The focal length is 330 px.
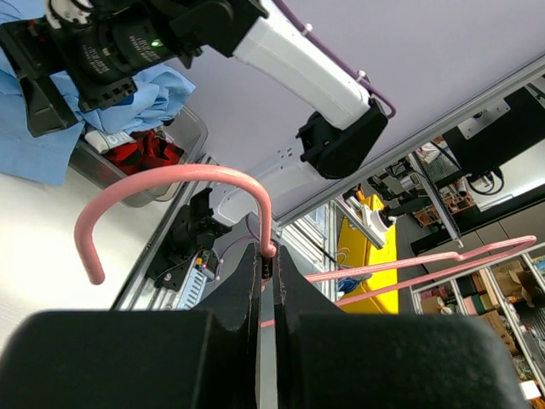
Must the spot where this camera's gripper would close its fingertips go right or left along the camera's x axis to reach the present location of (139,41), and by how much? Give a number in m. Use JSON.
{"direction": "left", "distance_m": 0.127}

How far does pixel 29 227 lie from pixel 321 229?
2.928 feet

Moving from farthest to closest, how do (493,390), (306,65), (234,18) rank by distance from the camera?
1. (306,65)
2. (234,18)
3. (493,390)

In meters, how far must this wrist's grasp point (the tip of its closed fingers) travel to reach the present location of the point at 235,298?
0.06

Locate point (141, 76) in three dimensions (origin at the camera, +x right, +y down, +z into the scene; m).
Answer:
(-0.221, -0.220, 0.551)

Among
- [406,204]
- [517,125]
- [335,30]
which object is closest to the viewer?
[335,30]

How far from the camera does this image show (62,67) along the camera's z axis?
1.126ft

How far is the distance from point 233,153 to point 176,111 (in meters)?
0.28

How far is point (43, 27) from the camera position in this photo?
1.057 ft

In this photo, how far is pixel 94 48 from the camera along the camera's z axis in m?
0.33

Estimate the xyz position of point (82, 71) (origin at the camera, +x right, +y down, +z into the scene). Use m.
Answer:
(-0.202, -0.144, 0.346)

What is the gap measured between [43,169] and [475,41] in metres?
0.81

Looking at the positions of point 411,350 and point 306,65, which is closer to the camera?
point 411,350

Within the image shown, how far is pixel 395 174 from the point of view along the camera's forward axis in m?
1.05

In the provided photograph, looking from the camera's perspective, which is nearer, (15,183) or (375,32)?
(15,183)

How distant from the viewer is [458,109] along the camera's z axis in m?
0.73

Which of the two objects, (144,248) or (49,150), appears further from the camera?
(144,248)

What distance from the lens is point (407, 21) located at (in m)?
0.64

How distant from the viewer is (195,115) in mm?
779

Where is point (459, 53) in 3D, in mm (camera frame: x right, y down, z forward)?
(375, -312, 663)

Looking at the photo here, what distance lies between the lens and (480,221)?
4.21 metres

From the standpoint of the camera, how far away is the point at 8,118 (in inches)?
18.12

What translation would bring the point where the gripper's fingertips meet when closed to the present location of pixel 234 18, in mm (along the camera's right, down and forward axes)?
(-34, -193, 153)

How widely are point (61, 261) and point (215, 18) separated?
41.4 cm

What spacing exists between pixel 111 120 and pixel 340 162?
13.98 inches

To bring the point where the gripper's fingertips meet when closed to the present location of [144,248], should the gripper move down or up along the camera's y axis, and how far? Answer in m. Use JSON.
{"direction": "down", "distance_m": 0.056}

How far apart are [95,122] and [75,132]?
1.32 inches
